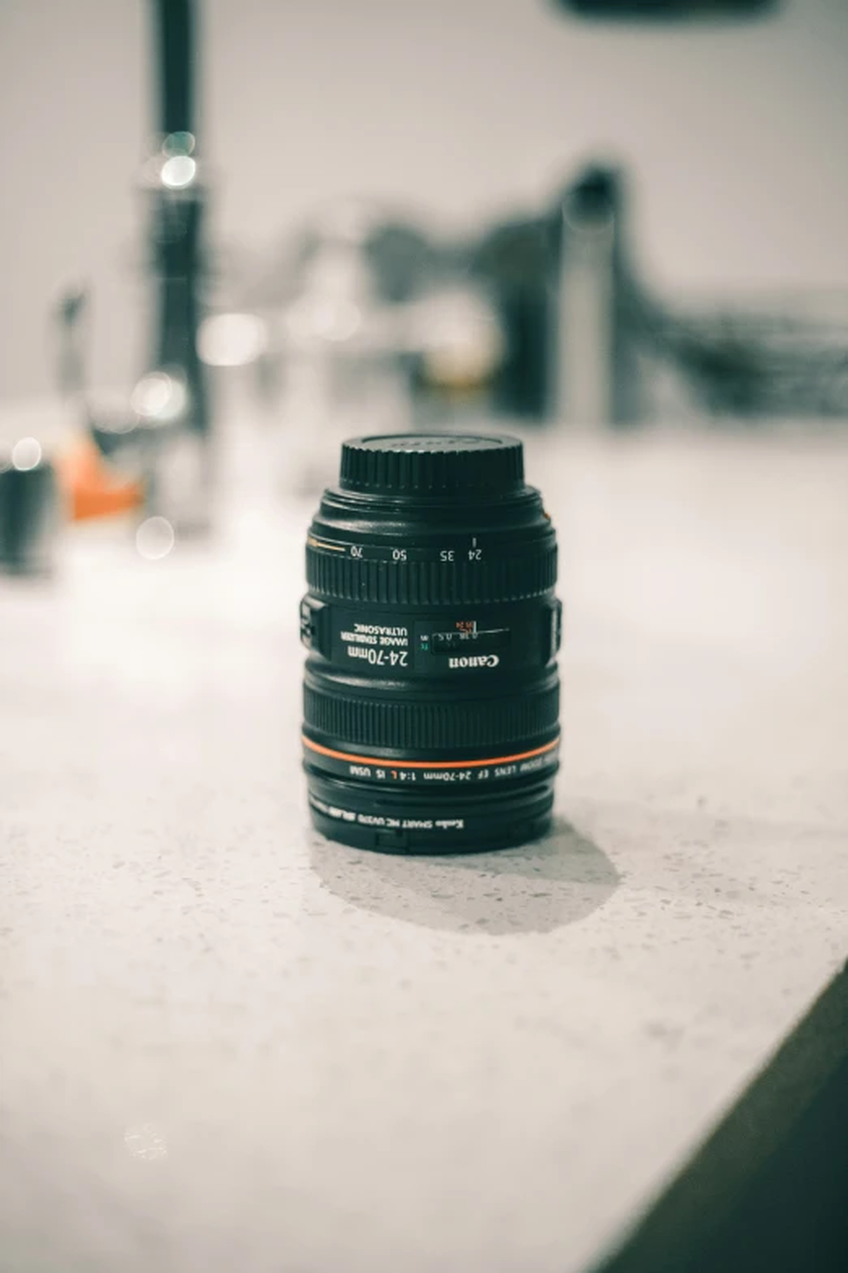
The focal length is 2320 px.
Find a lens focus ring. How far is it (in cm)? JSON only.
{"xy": [431, 717], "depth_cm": 73.1}
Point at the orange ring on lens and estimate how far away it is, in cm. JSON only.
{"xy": [426, 763], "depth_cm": 73.2}
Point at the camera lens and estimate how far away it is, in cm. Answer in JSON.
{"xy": [431, 649], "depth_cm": 73.0}
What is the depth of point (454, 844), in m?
0.75
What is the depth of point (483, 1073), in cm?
60.2
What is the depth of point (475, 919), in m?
0.70
